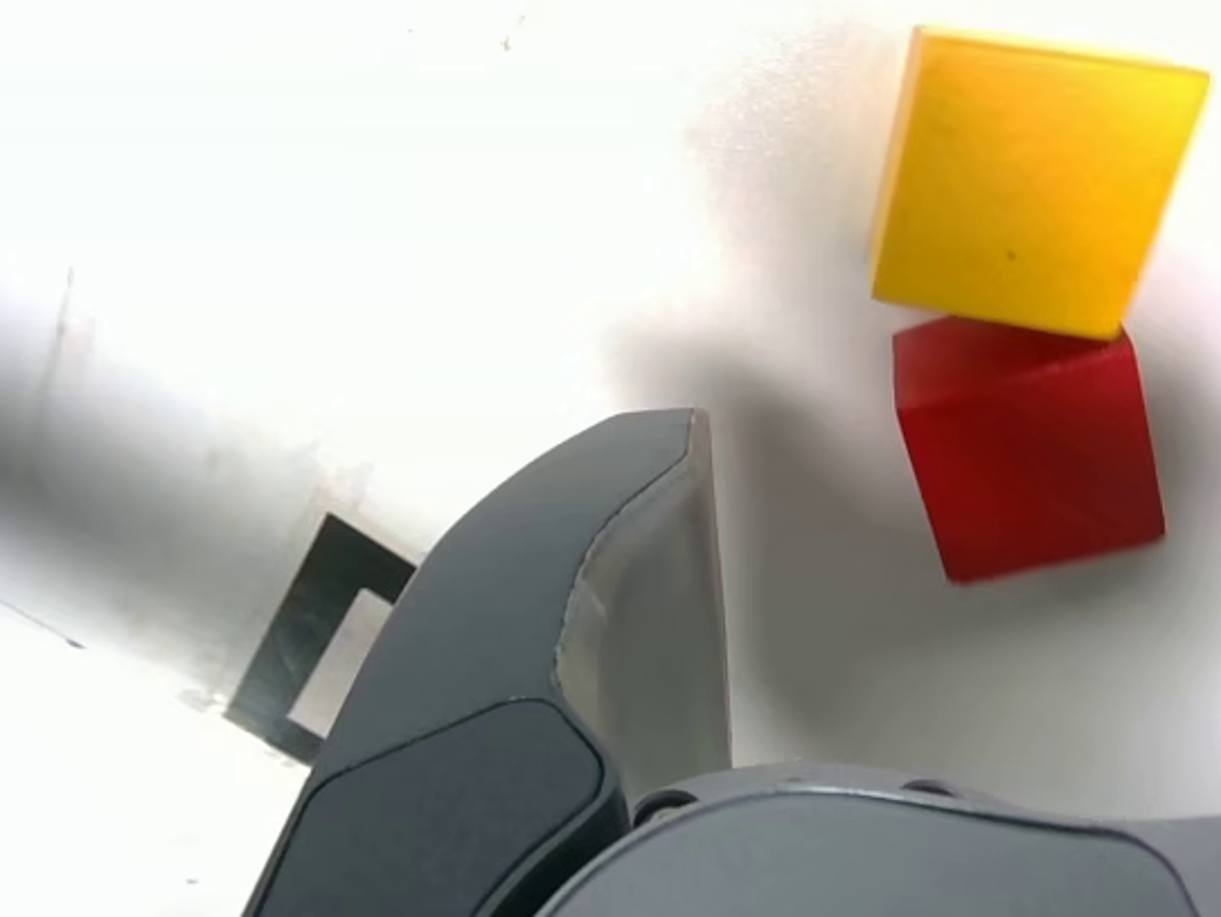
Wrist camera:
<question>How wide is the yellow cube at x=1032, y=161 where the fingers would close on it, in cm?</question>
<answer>approximately 4.1 centimeters</answer>
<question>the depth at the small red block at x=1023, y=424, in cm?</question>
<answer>approximately 15.5 centimeters</answer>
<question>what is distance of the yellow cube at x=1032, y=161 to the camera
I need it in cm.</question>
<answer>approximately 12.9 centimeters</answer>
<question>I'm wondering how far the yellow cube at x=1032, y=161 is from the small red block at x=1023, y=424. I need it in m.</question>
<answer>approximately 0.045 meters</answer>
